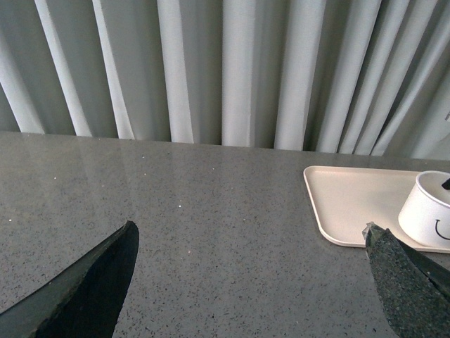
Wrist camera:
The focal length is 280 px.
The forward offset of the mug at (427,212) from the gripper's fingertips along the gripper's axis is 24 cm.
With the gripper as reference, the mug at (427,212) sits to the right.
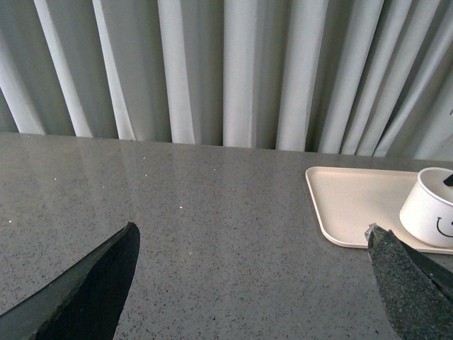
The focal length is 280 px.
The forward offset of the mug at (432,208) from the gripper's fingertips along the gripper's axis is 24 cm.
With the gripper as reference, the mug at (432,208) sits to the right.
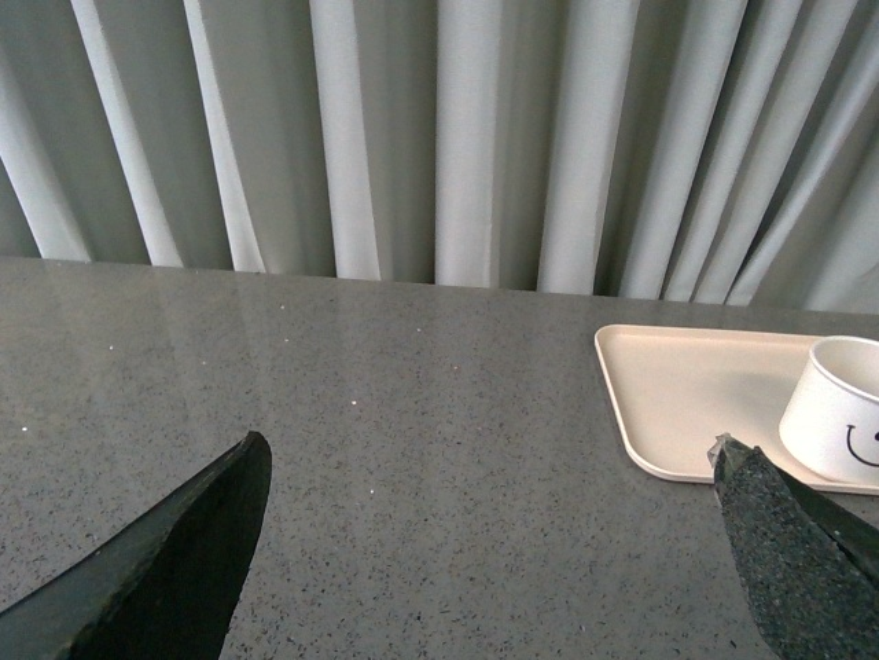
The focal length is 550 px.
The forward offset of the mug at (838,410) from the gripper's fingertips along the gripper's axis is 24 cm.
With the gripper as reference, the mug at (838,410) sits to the right.
